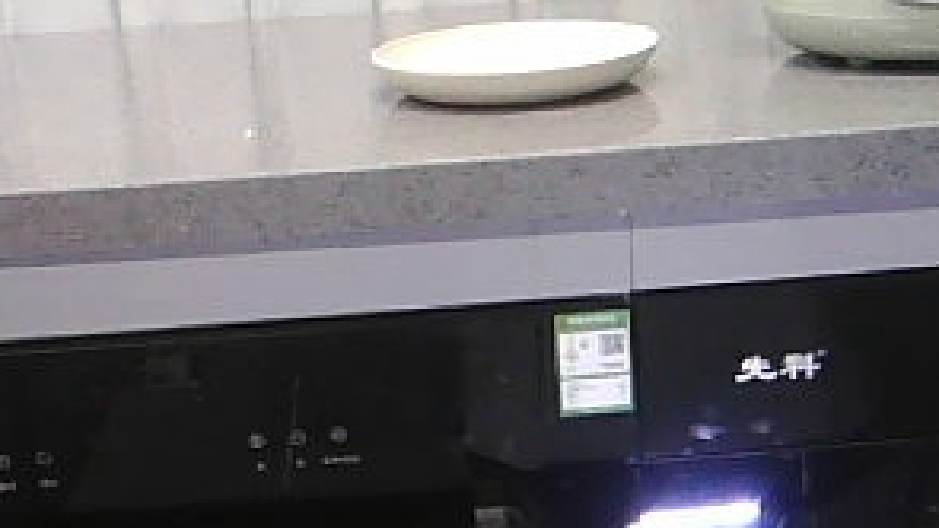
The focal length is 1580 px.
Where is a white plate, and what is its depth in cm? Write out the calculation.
Pixel: (475, 81)
Edge pixels: (384, 71), (651, 53)
Apparent size = √((651 - 384)² + (71 - 53)²) = 268 px
Real size ≈ 17.3 cm
Depth = focal length × real size / apparent size = 1580 × 17.3 / 268 = 102.0 cm
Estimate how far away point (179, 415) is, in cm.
93.2
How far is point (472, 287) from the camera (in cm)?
92.0
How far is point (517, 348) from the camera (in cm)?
93.5
